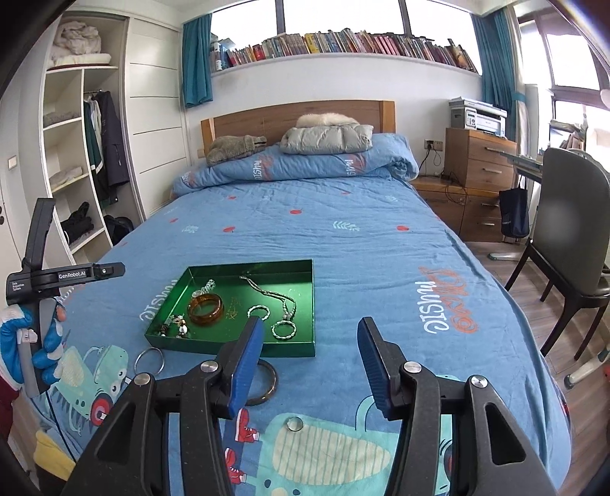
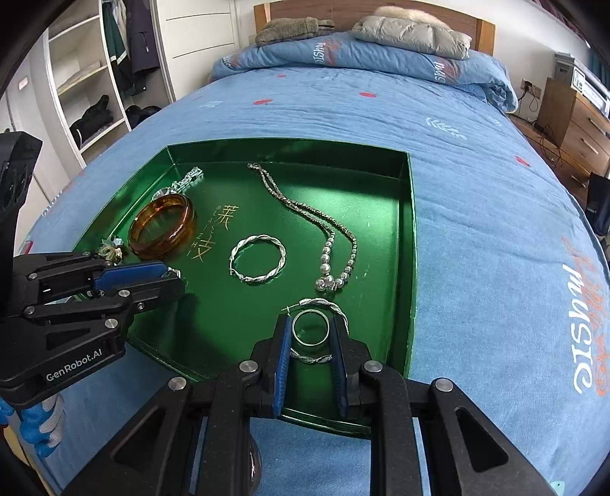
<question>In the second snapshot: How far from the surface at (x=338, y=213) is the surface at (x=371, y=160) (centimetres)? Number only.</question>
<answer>7.1</answer>
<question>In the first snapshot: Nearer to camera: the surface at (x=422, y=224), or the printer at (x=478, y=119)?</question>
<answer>surface at (x=422, y=224)</answer>
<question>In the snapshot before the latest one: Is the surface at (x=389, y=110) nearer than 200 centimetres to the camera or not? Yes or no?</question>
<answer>yes</answer>
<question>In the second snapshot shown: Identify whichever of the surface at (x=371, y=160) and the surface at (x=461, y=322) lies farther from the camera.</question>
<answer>surface at (x=371, y=160)</answer>
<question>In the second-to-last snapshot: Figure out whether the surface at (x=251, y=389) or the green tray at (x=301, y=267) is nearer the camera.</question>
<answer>surface at (x=251, y=389)</answer>
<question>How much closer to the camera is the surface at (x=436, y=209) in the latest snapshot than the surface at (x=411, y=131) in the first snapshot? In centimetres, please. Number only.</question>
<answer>134.3</answer>
